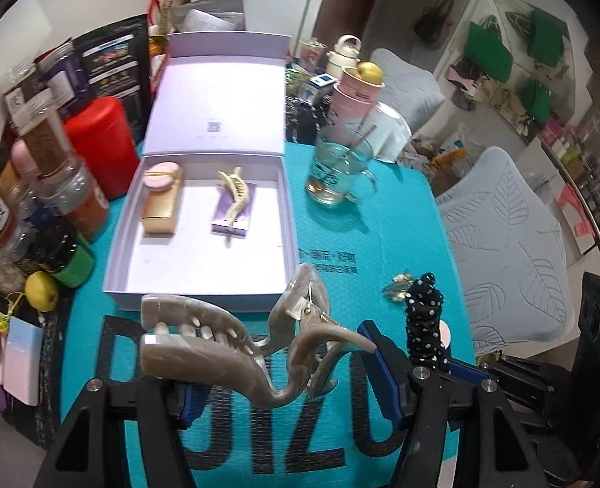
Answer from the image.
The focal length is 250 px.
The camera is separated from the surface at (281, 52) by 36.7 cm.
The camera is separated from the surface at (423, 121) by 54.3 cm.
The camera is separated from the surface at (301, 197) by 40.7 cm.
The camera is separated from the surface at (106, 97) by 23.7 cm.
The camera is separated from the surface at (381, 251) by 38.8 cm.
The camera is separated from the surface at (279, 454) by 20.3 cm.
